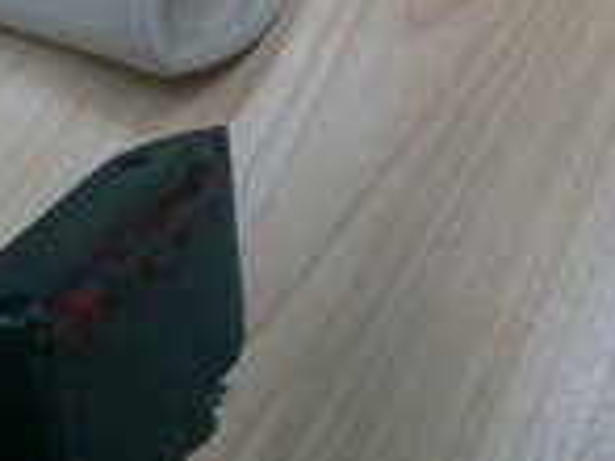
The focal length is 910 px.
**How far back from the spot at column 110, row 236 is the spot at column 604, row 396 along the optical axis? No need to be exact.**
About 4 cm.

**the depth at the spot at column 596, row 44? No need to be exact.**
About 14 cm.

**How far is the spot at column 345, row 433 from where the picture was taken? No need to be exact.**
About 12 cm.

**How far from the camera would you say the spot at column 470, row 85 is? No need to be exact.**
About 14 cm.

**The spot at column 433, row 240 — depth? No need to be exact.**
About 13 cm.

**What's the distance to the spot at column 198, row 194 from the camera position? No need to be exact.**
About 9 cm.

